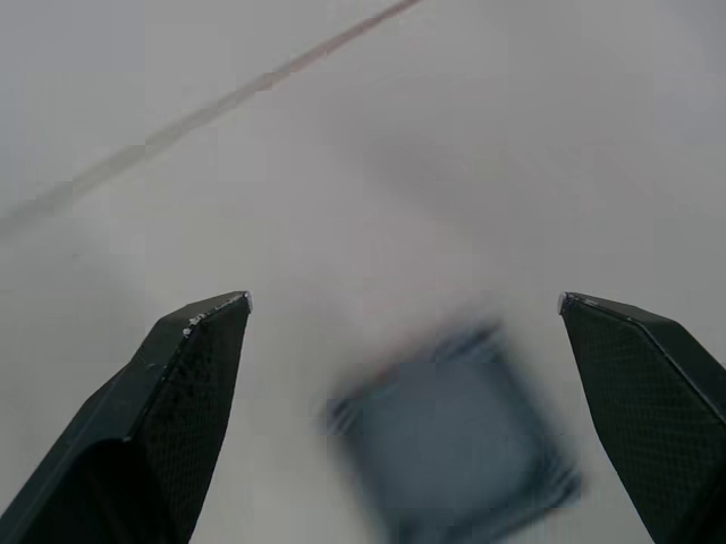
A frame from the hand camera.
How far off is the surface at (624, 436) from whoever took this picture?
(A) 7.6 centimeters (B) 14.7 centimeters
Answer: (A) 7.6 centimeters
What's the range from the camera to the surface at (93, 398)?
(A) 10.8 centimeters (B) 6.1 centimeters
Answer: (B) 6.1 centimeters
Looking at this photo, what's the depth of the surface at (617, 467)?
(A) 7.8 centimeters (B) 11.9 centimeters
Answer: (A) 7.8 centimeters
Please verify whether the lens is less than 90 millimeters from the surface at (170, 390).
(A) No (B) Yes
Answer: (B) Yes
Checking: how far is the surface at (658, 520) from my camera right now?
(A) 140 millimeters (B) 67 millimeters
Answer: (B) 67 millimeters
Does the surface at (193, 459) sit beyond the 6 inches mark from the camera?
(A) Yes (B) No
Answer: (B) No
